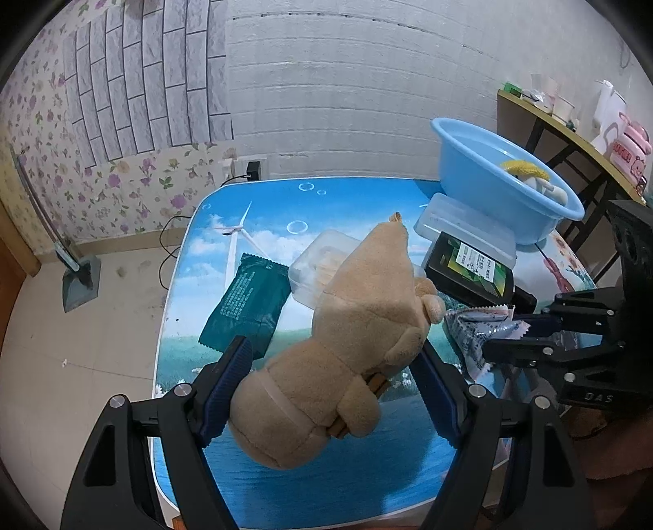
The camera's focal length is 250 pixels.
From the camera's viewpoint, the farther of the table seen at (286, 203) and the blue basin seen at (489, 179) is the table.
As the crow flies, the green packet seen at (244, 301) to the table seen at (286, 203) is 5 inches.
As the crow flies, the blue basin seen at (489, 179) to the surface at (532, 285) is 5 inches.
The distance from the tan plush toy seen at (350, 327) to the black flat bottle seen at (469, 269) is 6 inches.
